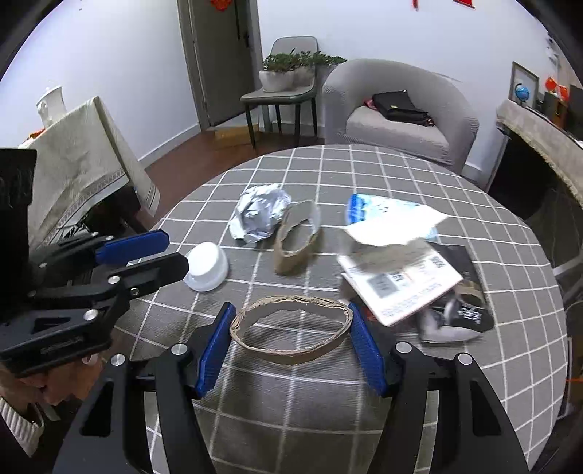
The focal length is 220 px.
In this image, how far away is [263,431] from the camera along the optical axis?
0.10 m

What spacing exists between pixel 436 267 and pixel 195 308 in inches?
6.80

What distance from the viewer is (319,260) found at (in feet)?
0.58

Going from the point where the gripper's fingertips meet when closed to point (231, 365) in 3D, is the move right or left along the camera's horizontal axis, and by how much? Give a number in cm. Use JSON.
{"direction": "left", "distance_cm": 3.9}

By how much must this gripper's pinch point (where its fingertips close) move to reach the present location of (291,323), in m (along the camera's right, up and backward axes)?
(-0.001, -0.015, -0.014)

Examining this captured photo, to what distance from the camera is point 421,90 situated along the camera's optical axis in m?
0.90

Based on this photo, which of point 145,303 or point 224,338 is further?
point 145,303

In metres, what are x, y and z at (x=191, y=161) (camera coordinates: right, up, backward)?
(-0.769, 0.652, -1.529)

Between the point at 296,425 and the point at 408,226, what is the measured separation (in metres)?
0.13

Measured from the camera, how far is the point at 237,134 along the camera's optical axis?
1.54 meters

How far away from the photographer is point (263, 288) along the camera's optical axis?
16.2cm

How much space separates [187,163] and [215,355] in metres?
1.76

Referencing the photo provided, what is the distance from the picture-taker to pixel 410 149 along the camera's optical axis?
0.81 meters

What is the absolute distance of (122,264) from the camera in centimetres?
13.2

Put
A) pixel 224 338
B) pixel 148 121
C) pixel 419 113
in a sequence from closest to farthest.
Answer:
pixel 224 338 < pixel 419 113 < pixel 148 121

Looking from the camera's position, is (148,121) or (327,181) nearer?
(327,181)

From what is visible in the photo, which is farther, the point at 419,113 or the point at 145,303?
the point at 419,113

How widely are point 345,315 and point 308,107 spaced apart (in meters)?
1.70

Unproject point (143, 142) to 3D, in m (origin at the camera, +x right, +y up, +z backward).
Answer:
(-1.315, 0.915, -1.512)

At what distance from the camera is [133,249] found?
0.447 ft

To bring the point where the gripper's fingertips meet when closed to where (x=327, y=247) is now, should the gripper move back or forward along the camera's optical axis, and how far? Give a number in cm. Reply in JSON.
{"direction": "forward", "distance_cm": 5.4}

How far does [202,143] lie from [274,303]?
6.832ft

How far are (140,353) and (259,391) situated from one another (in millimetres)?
95

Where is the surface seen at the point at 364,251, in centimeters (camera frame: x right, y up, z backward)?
(4.6, -0.4, -13.5)

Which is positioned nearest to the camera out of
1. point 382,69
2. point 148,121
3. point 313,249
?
point 313,249

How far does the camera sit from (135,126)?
4.464 ft

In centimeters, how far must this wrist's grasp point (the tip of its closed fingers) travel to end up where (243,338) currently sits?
4.2
